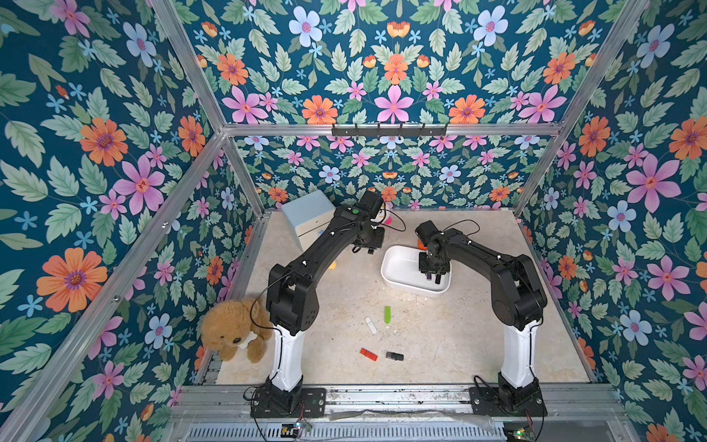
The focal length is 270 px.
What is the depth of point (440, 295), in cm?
95.3
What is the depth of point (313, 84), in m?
0.849
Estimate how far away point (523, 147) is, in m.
1.030
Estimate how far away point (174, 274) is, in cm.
77.0
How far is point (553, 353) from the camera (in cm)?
83.1
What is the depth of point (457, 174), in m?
1.121
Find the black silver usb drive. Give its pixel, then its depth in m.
(391, 355), 0.833 m
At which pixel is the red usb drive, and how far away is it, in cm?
(371, 355), 83.5 cm
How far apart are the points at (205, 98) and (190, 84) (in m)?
0.049
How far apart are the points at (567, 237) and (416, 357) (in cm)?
68.2
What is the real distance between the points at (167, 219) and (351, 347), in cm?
62.7
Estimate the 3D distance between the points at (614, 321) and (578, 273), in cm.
17.8
